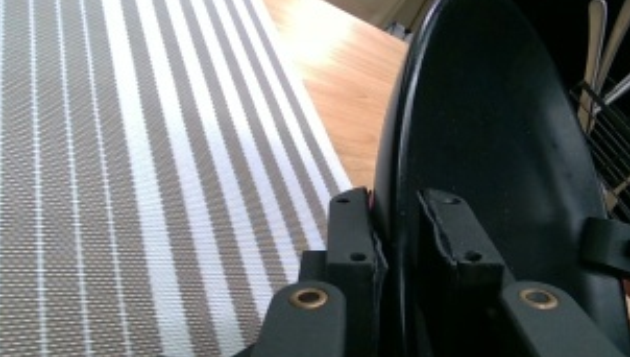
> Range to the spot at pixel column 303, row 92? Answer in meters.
0.373 m
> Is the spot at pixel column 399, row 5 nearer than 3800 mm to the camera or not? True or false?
true
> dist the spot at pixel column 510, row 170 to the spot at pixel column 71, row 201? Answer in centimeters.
19.4 cm
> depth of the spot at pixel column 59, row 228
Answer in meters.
0.182 m
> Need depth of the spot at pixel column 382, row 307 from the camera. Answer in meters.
0.083 m
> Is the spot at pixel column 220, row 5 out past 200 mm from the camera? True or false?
true
